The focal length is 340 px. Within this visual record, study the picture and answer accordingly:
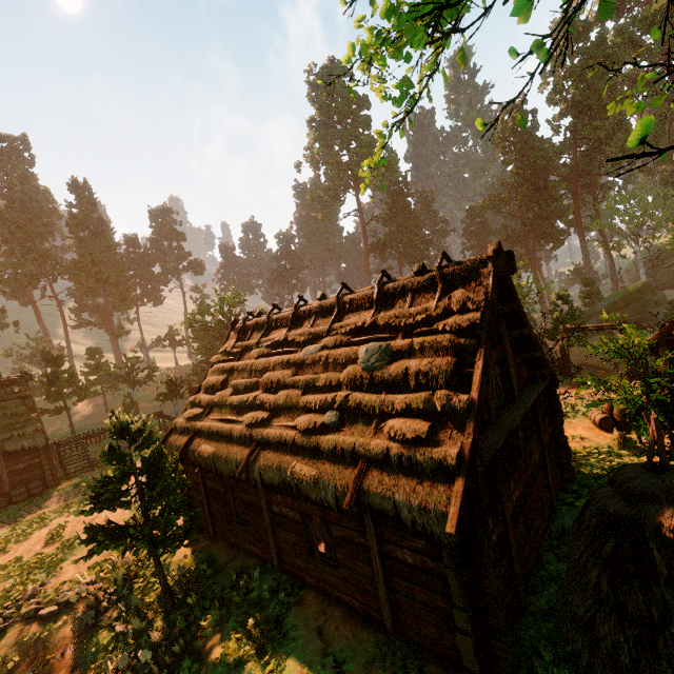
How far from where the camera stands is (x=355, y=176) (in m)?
61.7

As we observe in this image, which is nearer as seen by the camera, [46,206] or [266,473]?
[266,473]

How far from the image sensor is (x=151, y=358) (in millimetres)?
68750

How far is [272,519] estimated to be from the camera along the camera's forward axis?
390 inches

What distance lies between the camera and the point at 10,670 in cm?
1009

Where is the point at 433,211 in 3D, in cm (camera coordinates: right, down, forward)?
(1864, -2434, 6519)

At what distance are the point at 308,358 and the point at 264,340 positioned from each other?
3.34m

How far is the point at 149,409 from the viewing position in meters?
44.2

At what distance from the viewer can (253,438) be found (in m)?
9.95

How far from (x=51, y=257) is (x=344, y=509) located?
2577 inches

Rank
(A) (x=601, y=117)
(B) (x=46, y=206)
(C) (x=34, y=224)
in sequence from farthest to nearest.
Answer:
(B) (x=46, y=206) → (C) (x=34, y=224) → (A) (x=601, y=117)

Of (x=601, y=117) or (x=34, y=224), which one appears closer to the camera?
(x=601, y=117)

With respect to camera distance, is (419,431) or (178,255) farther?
(178,255)

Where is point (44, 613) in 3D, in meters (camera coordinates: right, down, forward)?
(-9.80, 9.27, 11.30)

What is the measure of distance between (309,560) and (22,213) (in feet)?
225

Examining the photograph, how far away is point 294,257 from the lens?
69812 mm

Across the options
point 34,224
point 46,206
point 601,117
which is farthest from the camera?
point 46,206

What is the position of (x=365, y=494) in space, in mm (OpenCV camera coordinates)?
(576, 3132, 6703)

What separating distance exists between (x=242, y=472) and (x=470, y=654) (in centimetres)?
627

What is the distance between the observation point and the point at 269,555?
10336mm

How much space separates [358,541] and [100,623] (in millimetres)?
9631

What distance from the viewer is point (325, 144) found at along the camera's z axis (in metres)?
63.4

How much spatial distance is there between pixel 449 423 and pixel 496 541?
2695mm
